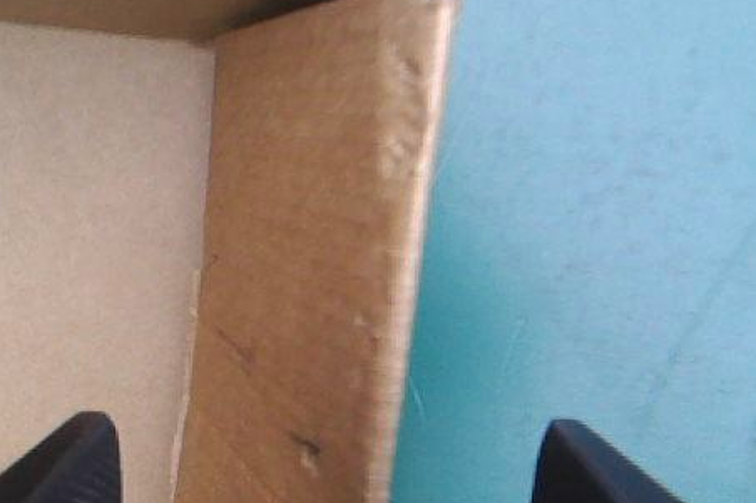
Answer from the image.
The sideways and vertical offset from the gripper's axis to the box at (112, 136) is 6.0 centimeters left and 2.2 centimeters up.
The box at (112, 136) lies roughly 14.3 centimeters from the fingertips.
